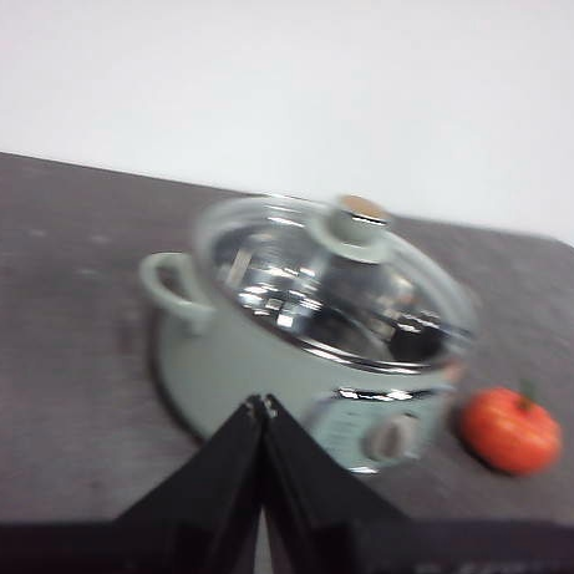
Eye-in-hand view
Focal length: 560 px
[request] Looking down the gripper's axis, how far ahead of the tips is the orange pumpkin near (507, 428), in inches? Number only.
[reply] 12.5
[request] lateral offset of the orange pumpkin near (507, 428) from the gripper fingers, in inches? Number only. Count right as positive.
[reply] +8.6
